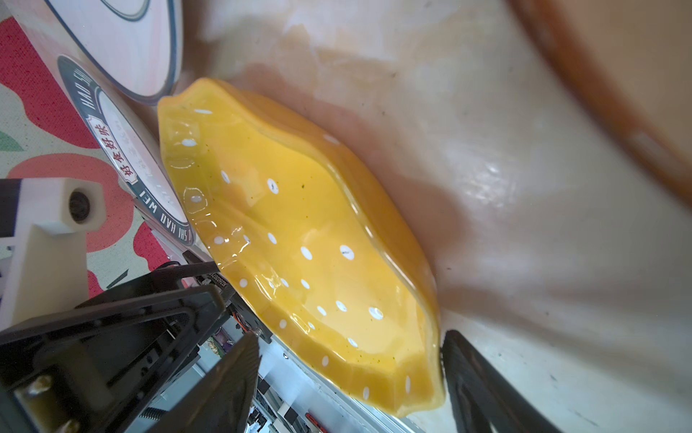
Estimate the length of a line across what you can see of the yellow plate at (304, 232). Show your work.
Physical size ≈ 15.2 cm
Opposite edges: (184, 91), (444, 398)
Apparent size = √((444 - 184)² + (398 - 91)²) = 402 px
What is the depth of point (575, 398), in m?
0.088
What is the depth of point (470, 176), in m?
0.070
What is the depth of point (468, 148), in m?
0.066
